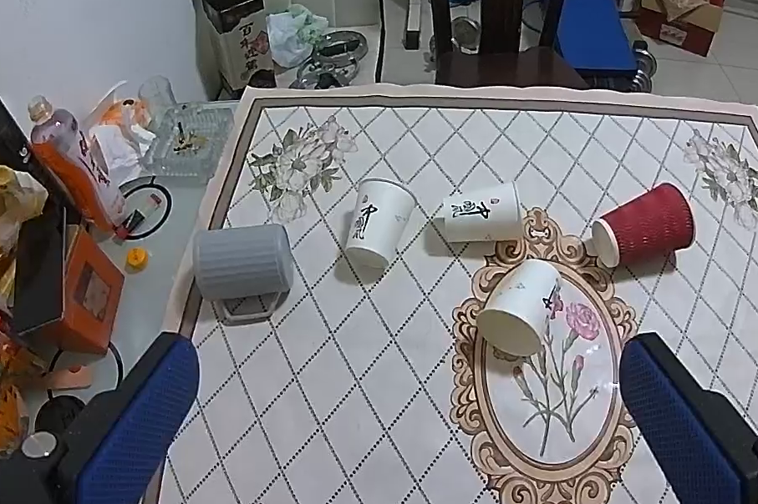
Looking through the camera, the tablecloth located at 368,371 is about 0.527m away.
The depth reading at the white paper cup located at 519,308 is 0.493m.
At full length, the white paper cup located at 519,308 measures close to 0.109m.
